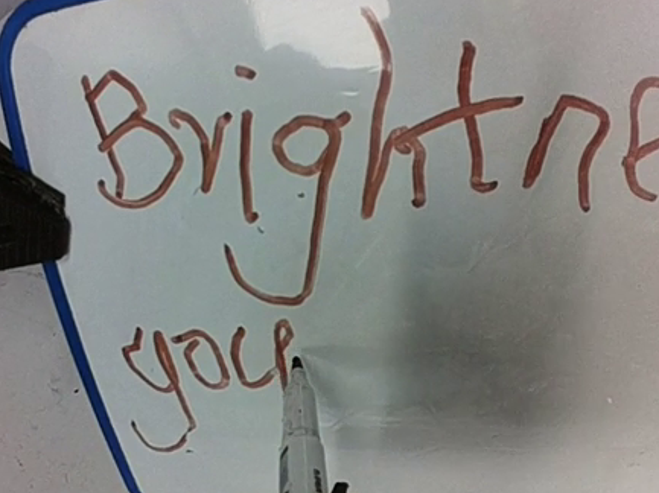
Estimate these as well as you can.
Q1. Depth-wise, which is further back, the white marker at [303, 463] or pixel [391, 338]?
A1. Pixel [391, 338].

